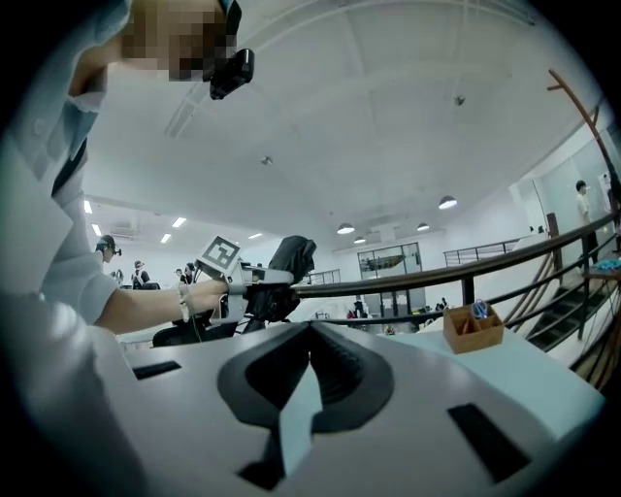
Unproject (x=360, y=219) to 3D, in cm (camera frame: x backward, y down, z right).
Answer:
(-622.1, -133.1, 208.2)

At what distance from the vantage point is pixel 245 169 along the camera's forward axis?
289.2 cm

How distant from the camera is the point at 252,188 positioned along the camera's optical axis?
10.352 ft

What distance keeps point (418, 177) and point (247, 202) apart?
15.836 feet

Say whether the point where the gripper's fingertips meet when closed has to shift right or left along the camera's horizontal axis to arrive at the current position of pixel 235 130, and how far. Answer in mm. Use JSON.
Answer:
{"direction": "left", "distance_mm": 1382}

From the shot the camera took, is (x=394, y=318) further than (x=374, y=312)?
No

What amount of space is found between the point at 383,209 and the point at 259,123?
5.15 metres

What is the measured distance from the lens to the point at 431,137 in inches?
88.87

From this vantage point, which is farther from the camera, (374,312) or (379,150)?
(374,312)

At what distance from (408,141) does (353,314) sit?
25.308 ft

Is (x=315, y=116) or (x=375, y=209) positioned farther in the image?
(x=375, y=209)

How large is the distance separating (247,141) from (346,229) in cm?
331.2

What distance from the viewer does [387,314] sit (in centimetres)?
725.7

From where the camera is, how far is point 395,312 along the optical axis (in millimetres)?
6949

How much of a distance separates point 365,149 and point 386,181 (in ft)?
4.76

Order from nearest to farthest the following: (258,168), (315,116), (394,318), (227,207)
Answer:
(394,318) → (315,116) → (227,207) → (258,168)

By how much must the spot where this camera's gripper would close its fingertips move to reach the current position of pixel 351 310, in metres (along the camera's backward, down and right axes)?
(-7.349, 3.200, 2.084)

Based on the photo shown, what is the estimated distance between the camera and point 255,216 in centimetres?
324.5

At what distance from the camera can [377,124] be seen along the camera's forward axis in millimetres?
2202

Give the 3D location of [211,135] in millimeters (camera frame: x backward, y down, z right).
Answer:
(-1940, -2094, -1866)

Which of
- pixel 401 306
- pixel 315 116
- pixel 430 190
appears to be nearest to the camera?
pixel 315 116

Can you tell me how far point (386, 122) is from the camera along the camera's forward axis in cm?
213.2

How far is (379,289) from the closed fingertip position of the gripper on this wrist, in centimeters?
72.2

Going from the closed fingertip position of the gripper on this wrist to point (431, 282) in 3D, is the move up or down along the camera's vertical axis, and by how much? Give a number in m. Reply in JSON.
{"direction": "down", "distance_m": 0.111}

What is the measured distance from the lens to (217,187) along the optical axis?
8.110ft

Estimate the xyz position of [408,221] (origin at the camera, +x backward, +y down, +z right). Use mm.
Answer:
(-5877, -1273, 4268)

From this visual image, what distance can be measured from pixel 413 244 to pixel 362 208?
3.24 meters
